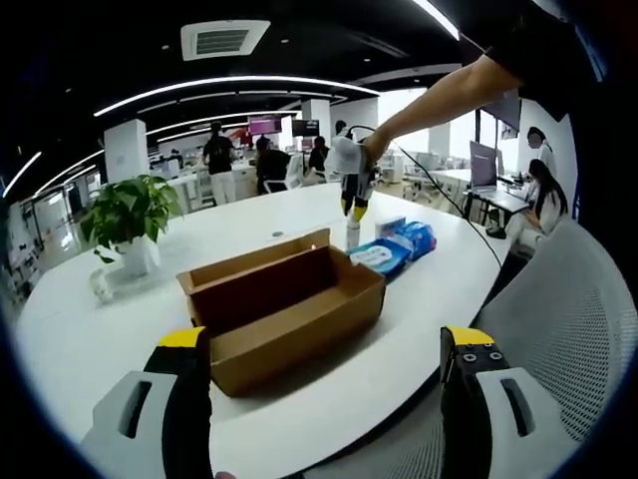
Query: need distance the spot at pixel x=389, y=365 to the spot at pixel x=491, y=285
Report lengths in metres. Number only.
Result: 0.347
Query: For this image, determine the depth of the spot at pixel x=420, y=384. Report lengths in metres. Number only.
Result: 0.224
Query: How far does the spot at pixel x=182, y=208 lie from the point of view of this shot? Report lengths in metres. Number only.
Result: 2.645
